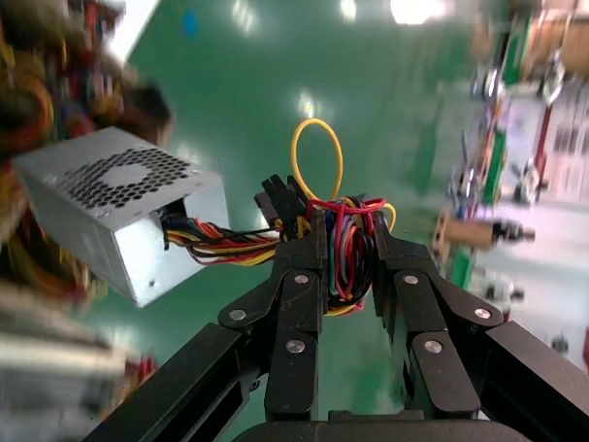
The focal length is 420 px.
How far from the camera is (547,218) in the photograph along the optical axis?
4420mm

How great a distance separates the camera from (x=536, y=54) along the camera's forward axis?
4007 millimetres

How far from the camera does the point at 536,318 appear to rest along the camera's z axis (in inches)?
175.01

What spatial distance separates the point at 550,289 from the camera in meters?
4.398

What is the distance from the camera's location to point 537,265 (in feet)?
14.629

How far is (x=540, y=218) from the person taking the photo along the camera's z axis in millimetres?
4442

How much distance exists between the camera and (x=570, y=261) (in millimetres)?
4325

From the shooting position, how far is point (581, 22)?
3.930 metres

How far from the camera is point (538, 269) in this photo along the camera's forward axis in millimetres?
4453
